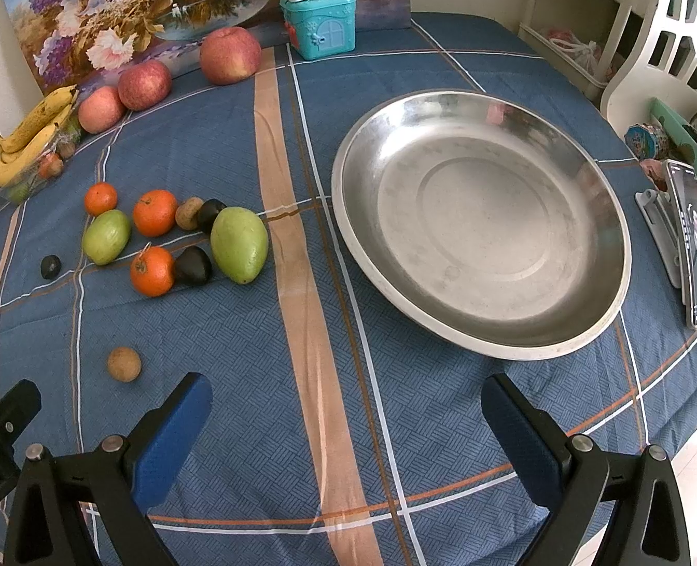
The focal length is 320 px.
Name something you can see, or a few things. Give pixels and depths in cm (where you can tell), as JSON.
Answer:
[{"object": "empty steel dish", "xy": [481, 218], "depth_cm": 22.6}, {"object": "stand", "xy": [664, 237]}, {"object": "green mango", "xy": [238, 244], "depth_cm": 19.3}]

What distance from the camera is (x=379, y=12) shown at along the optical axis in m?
0.34

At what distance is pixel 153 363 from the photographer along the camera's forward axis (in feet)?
0.64

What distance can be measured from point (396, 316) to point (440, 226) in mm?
77

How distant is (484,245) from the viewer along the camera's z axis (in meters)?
0.22

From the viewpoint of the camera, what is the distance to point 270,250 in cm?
22.3

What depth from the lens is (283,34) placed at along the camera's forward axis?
13.68 inches

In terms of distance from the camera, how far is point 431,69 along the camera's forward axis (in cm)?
30.8

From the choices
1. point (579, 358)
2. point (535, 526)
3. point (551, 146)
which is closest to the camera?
point (535, 526)

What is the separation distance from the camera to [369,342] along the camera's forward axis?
19.4 centimetres

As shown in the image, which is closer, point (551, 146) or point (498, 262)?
point (498, 262)

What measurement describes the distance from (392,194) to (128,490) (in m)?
0.24

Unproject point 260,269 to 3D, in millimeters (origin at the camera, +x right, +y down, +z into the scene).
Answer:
(-57, -9, 202)

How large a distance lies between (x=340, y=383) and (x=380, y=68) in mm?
335

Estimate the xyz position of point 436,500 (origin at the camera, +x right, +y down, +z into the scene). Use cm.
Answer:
(5.2, 12.8, 15.1)

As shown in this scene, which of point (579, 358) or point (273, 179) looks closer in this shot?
point (579, 358)

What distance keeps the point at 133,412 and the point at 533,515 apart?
282 millimetres

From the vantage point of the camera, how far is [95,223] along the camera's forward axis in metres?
0.21
